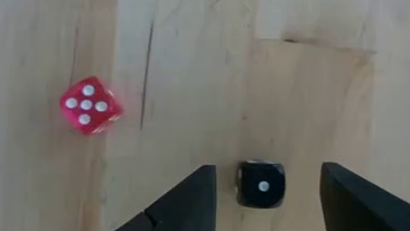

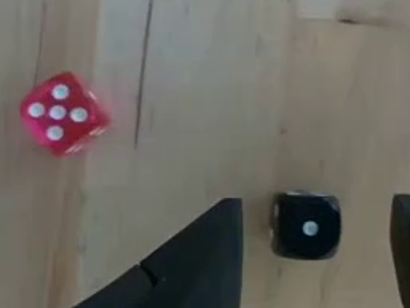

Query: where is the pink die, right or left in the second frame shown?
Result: left
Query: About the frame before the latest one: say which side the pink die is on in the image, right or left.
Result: left
